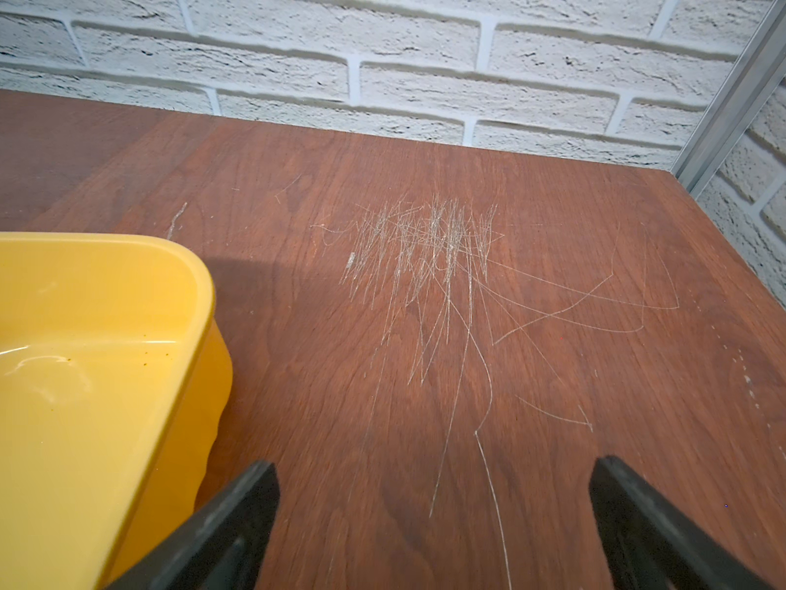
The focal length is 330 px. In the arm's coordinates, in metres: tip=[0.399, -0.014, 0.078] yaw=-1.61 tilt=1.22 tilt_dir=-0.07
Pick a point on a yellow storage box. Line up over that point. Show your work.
Yellow storage box: at (106, 373)
Where the gripper would land: (423, 528)
Offset right in the picture ≈ -0.164 m
Offset up in the picture ≈ 0.056 m
Picture right, in the arm's axes = (cos(yaw), sin(yaw)) = (cos(-1.61), sin(-1.61)) = (-0.039, -0.999)
Picture up, in the arm's axes = (-sin(yaw), cos(yaw)) = (0.999, -0.039)
Move = offset right × picture right + offset up × picture up = -0.164 × (-0.039, -0.999) + 0.056 × (0.999, -0.039) = (0.062, 0.162) m
New position = tip + move = (0.399, -0.014) + (0.062, 0.162) = (0.461, 0.148) m
Distance to move = √(0.062² + 0.162²) = 0.173 m
Already lined up (within 0.02 m)? 0.173 ≥ 0.02, so no
